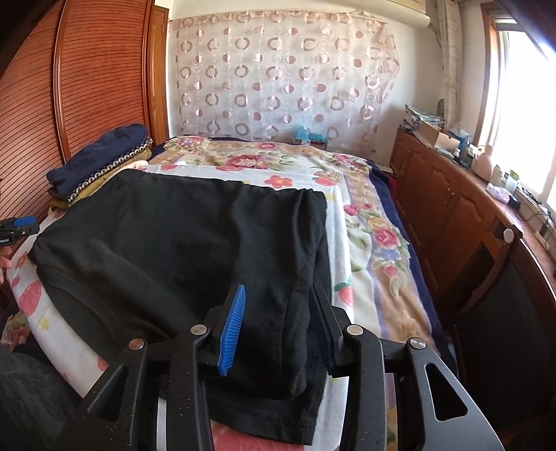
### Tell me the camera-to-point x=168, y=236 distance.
0.21 m

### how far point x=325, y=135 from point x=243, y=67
1.03 m

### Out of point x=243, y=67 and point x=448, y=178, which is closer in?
point x=448, y=178

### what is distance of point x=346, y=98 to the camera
1.58 m

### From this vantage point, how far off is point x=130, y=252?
0.19 m

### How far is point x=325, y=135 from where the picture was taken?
1.85 m

